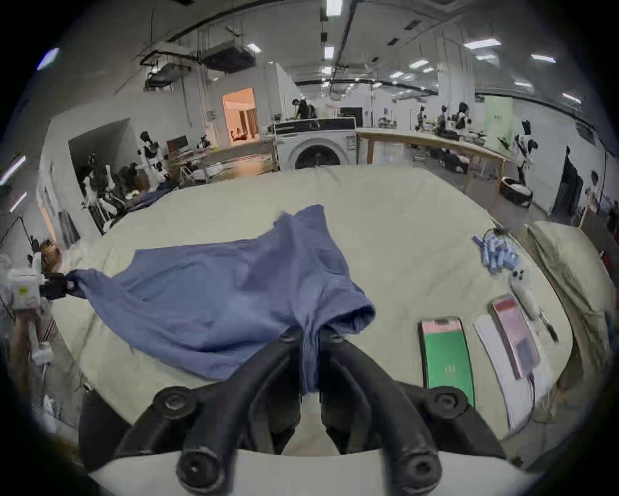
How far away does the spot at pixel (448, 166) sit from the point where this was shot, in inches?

111 inches.

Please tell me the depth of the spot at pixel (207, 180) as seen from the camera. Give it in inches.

65 inches.

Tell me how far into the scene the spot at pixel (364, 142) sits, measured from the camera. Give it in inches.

47 inches.

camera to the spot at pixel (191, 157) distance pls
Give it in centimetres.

139 centimetres.

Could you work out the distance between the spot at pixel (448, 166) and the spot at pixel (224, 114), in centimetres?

665 centimetres.

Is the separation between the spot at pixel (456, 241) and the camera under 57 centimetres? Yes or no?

Yes.

